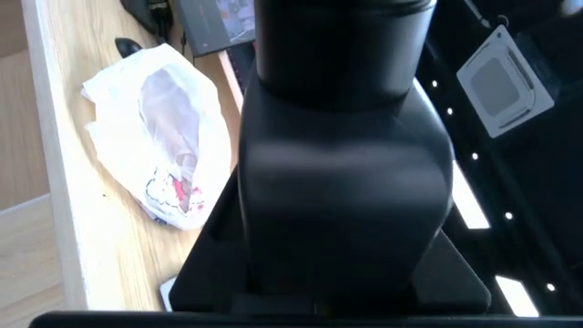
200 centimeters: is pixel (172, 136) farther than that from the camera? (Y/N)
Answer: N.
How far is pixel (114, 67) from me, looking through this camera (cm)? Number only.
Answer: 41.4
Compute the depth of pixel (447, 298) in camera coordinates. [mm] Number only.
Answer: 67
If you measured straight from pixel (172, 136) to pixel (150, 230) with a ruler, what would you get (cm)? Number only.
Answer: 26.6
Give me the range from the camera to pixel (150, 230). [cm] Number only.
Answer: 43.0
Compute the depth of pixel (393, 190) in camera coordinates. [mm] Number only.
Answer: 53
